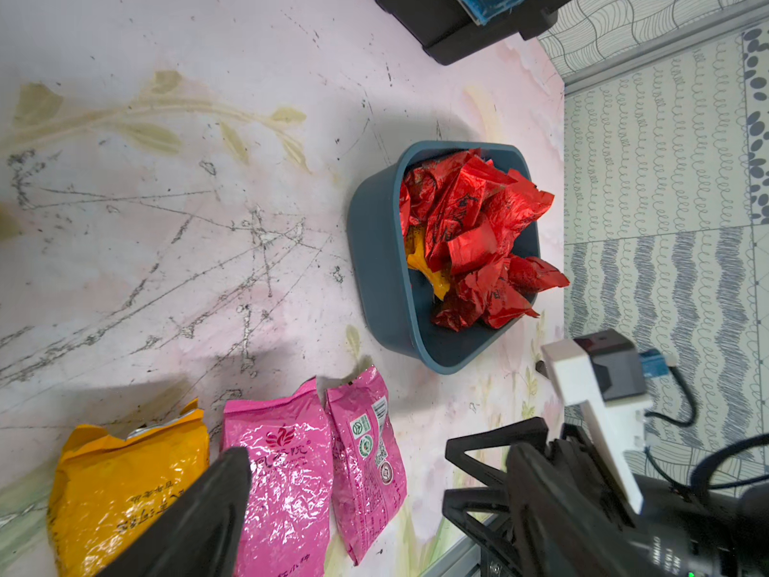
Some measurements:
Compute the lateral displacement of the yellow packet @ (x=119, y=479) from the center of the fingertips. [meters] Round it.
0.11 m to the left.
from the fingertips, is the pink packet @ (x=369, y=475) under 0.09 m away
Answer yes or no.
No.
Verify: TCP axis passes within 0.009 m of the blue storage box @ (x=395, y=289). Answer yes or no.
No.
Would the hand remain short of the yellow packet @ (x=119, y=479) following a 0.0095 m forward move along its axis? Answer yes or no.
Yes.
Range to the blue storage box @ (x=395, y=289)? [meters] Round it.
0.22 m.
